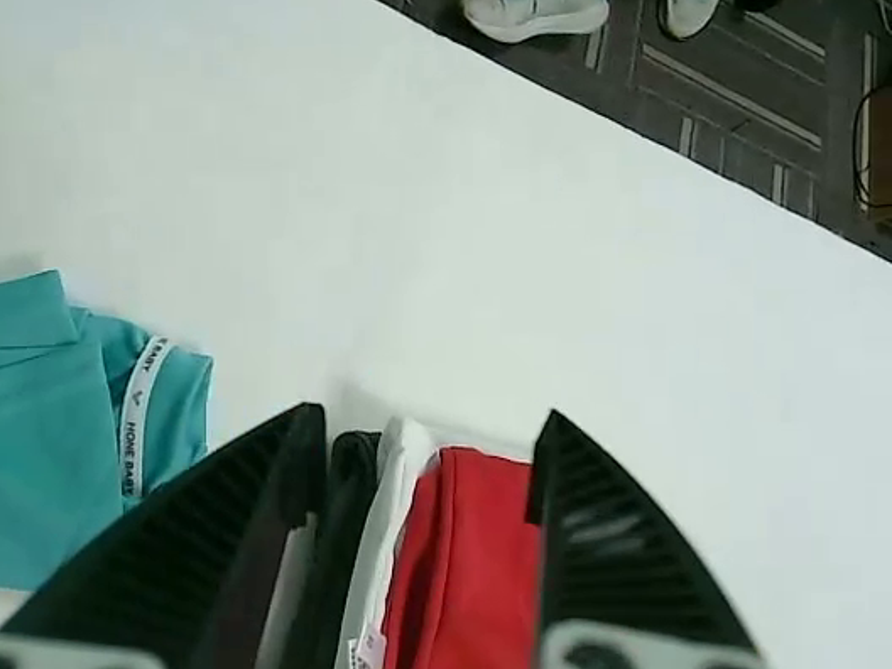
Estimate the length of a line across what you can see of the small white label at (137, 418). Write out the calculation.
True span ≈ 6.1 cm
Opposite edges: (123, 493), (154, 337)
Apparent span = √((154 − 123)² + (493 − 337)²) = 159 px
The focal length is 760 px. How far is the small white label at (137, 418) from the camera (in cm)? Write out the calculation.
Depth = focal length × true span ÷ apparent span = 760 × 6.1 ÷ 159 = 29.2 cm
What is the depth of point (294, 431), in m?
0.128
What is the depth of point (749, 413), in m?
0.426
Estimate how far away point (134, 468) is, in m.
0.289
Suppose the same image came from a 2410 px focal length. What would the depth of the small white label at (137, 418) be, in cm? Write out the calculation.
Depth = focal length × true span ÷ apparent span = 2410 × 6.1 ÷ 159 = 92.5 cm
